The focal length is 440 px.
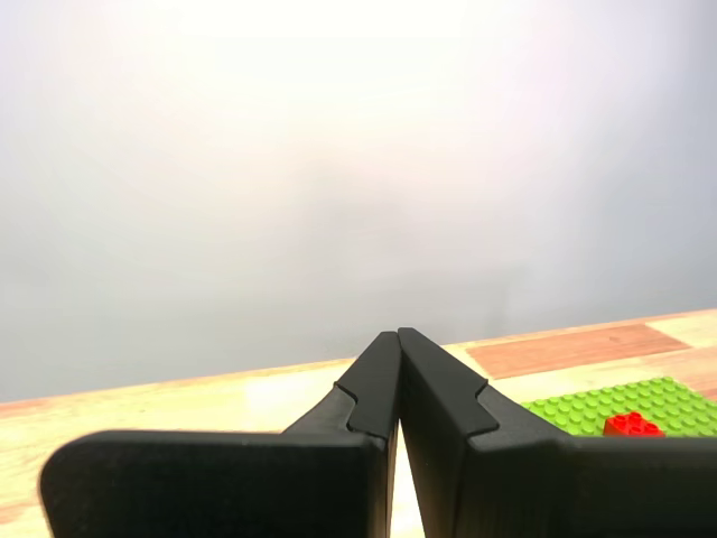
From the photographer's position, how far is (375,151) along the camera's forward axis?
996 mm

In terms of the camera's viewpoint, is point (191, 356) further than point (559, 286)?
No

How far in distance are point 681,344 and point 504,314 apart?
0.65 m

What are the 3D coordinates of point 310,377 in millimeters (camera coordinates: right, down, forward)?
(-50, 122, 495)

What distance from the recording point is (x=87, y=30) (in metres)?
0.81

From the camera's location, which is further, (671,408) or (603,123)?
(603,123)

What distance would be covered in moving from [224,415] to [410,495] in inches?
7.77

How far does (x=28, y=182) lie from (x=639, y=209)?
4.829 ft

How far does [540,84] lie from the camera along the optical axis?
1044mm

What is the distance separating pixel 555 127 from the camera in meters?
1.08

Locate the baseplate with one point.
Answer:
(627, 404)

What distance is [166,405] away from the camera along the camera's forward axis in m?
0.45

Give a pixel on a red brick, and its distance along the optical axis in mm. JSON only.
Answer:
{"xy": [632, 425], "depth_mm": 377}

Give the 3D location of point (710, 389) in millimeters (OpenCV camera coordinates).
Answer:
(375, 128, 460)

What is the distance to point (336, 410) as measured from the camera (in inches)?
2.52

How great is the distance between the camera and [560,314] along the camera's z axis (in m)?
1.25

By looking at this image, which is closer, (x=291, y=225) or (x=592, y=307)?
(x=291, y=225)

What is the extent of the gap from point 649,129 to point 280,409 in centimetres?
121.9

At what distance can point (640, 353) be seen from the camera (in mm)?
536
